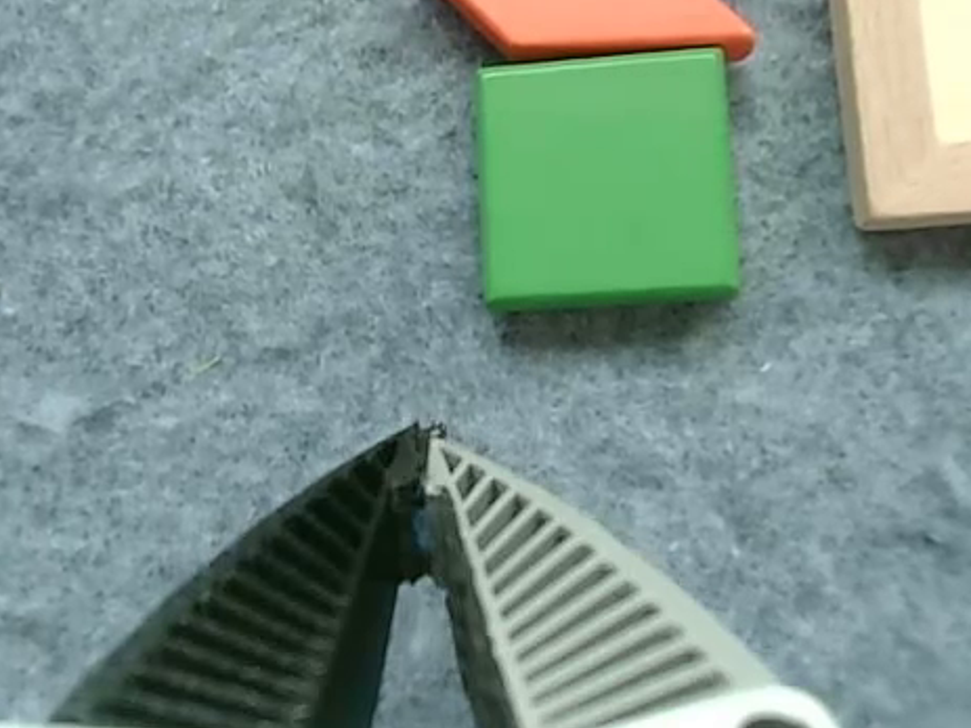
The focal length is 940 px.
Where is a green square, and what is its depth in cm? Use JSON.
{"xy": [607, 170], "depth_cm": 13.0}
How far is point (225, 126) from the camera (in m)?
0.15
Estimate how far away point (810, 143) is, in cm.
13.6
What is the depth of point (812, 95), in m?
0.14
